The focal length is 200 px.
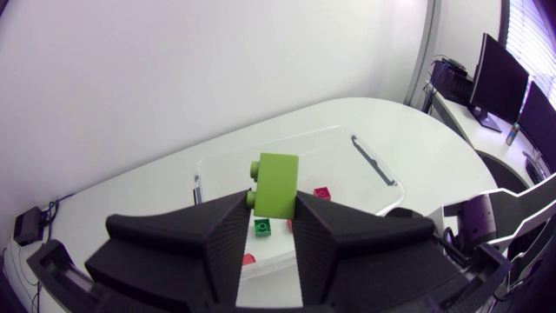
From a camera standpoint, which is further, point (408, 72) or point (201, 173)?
point (408, 72)

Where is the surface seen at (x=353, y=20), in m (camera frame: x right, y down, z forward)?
(0.323, -0.470, 0.609)

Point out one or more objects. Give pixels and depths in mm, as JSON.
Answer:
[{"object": "container", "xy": [374, 165], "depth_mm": 297}, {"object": "lime green brick", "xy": [277, 183], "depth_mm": 93}]

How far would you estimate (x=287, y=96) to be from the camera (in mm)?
682

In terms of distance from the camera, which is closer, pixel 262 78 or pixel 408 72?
pixel 262 78

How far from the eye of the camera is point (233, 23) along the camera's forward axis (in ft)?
1.436

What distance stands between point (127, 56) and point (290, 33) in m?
0.462

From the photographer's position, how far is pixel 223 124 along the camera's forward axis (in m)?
0.612

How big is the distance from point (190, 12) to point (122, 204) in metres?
0.523

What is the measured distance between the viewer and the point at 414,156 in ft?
1.712

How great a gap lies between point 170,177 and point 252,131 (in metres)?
0.290

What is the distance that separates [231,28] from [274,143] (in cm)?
33.8

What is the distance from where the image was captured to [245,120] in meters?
0.647

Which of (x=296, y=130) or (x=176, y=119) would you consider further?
(x=296, y=130)

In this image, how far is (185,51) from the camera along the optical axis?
421 mm

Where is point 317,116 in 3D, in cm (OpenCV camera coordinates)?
(17.1, -8.9, 68.6)

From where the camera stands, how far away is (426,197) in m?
0.401

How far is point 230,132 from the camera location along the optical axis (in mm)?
641
